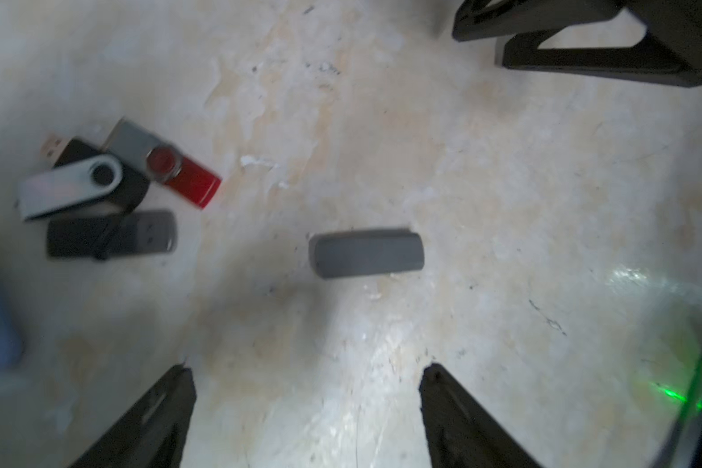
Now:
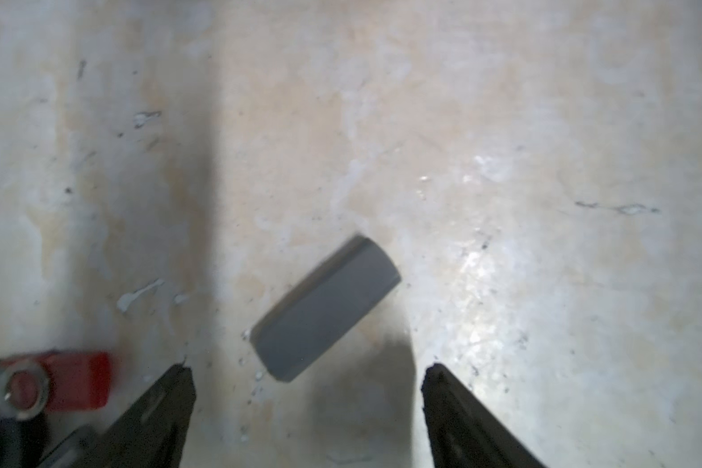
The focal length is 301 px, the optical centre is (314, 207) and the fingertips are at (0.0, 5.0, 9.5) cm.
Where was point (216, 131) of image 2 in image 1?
[366, 109]
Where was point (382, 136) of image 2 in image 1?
[453, 187]
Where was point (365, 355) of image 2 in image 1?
[372, 299]
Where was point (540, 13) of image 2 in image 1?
[567, 190]
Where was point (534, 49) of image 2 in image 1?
[554, 205]
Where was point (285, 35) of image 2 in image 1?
[435, 91]
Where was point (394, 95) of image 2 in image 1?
[472, 170]
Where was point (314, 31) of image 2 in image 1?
[451, 102]
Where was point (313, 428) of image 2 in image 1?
[315, 318]
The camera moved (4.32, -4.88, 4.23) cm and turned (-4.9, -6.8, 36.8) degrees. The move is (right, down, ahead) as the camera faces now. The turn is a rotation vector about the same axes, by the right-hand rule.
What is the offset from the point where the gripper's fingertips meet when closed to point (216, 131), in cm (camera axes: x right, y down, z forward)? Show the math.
Same point in image 1: (366, 109)
Lens distortion: small
Without the rotation = (366, 109) rotated by (4.9, 6.8, -36.8) degrees = (322, 56)
Parallax in x = 322 - 216 = 106 px
Pixels from centre = 322 - 314 = 8 px
Depth = (focal length · move right - pixels from centre · move ahead) / parallax = (301 · 4.32 - 8 · 4.23) / 106 = (1300.32 - 33.84) / 106 = 1266.48 / 106 = 11.9 cm
Right of the camera = (x - centre x) · depth / focal length = (216 - 314) · 11.9 / 301 = -3.9 cm
Down from the camera = (y - centre y) · depth / focal length = (131 - 207) · 11.9 / 301 = -3.0 cm
From the fingertips = (right, down, depth) - fingertips = (-3.9, -3.0, 11.9) - (0.0, 5.0, 9.5) = (-3.9, -8.0, 2.4) cm
Between the fingers? no
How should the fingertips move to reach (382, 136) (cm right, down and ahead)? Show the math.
Same point in image 1: (453, 187)
Lens distortion: small
Without the rotation = (453, 187) rotated by (4.9, 6.8, -36.8) degrees = (448, 63)
Parallax in y = 63 - 136 = -73 px
Pixels from centre = 63 - 207 = -144 px
Depth = (focal length · move down - pixels from centre · move ahead) / parallax = (301 · (-4.88) - (-144) · 4.23) / (-73) = (-1468.88 - (-609.12)) / (-73) = -859.76 / (-73) = 11.8 cm
Right of the camera ≈ 2.7 cm
Down from the camera ≈ -2.6 cm
From the fingertips = (right, down, depth) - fingertips = (2.7, -2.6, 11.8) - (0.0, 5.0, 9.5) = (2.7, -7.6, 2.3) cm
Between the fingers? no
